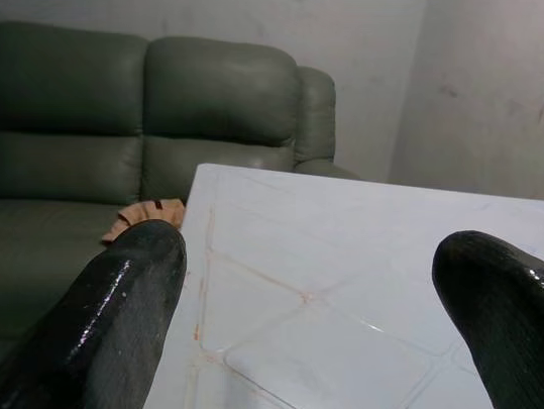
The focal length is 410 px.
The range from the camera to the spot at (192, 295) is 331 mm.
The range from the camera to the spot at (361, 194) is 736 mm.
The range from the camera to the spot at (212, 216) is 494 mm.
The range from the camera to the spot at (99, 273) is 72 mm.
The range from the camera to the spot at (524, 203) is 777 mm.
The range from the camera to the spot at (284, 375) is 261 mm.
